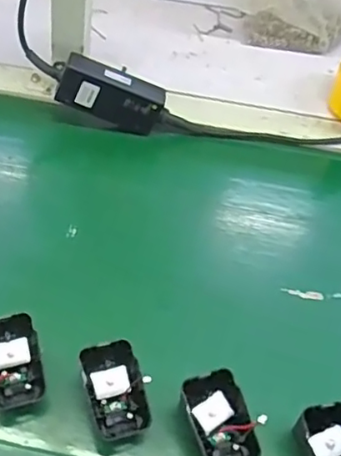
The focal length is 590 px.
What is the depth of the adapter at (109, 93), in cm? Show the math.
Endpoints: (60, 75), (159, 117)
Physical size ~ 11.9 cm
Size in pixels = sqrt((159 - 60)**2 + (117 - 75)**2) = 108 px
Depth = focal length * physical size / size in pixels = 590 * 11.9 / 108 = 65.0 cm
